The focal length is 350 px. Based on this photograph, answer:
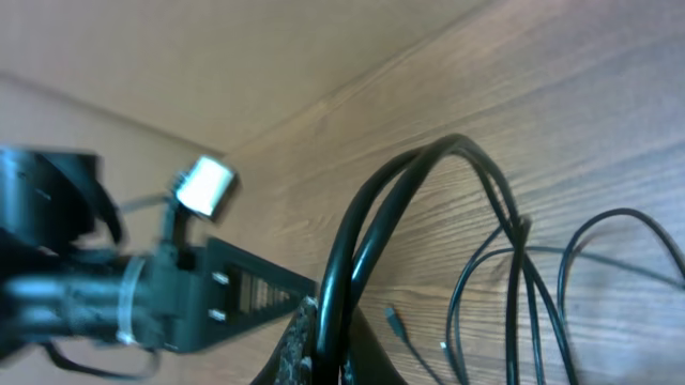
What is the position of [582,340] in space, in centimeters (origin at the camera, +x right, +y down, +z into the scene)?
(21.6, 13.3, 30.5)

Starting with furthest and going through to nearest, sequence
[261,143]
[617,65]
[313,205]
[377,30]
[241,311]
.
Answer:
[261,143] > [313,205] > [377,30] > [617,65] > [241,311]

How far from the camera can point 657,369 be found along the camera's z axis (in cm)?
26.8

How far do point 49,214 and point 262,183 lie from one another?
596 mm

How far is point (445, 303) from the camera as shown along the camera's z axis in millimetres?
408

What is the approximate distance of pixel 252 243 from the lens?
774 mm

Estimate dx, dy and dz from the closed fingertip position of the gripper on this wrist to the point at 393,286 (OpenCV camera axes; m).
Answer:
(0.073, 0.093, 0.373)

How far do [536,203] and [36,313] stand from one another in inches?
16.70

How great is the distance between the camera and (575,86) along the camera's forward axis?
0.363 metres

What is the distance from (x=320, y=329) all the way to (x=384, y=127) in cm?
50.7

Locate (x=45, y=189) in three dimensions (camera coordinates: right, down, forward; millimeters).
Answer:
(-180, -1, 210)

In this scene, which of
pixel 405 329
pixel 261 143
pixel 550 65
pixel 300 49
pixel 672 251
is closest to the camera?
pixel 672 251

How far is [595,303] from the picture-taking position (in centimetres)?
30.5

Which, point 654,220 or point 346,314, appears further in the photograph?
point 654,220

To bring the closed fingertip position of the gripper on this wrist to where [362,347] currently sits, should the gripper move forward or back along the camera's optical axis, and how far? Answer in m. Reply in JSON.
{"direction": "back", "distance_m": 0.028}

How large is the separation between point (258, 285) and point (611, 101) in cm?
36.8

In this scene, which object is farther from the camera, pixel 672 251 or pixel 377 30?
pixel 377 30

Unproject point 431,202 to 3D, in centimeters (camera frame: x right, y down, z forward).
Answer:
(12.2, 1.5, 45.7)

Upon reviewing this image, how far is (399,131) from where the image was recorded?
53.2 cm

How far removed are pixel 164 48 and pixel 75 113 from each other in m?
0.376

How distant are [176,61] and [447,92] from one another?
0.487 m

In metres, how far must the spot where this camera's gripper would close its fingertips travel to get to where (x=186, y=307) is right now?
0.139

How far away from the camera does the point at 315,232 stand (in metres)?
0.618

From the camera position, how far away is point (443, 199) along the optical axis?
1.462 ft

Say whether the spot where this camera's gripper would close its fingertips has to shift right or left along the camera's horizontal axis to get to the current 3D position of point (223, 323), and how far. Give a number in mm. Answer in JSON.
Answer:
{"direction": "left", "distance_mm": 68}

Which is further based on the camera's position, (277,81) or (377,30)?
(277,81)

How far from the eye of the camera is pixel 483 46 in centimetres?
46.0
